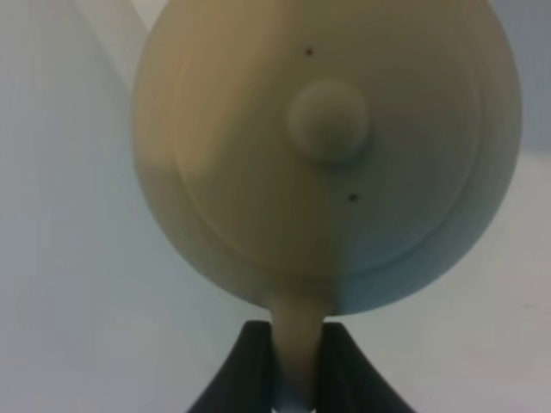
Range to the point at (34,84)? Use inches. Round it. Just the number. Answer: 9
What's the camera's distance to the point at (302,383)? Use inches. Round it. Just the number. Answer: 4
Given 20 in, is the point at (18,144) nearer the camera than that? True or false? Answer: True
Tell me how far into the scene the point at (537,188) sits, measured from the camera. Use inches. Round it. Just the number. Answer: 8
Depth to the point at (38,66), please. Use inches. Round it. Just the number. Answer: 9
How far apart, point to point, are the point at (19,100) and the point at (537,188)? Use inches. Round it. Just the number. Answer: 8
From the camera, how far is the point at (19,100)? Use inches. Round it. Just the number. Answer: 9
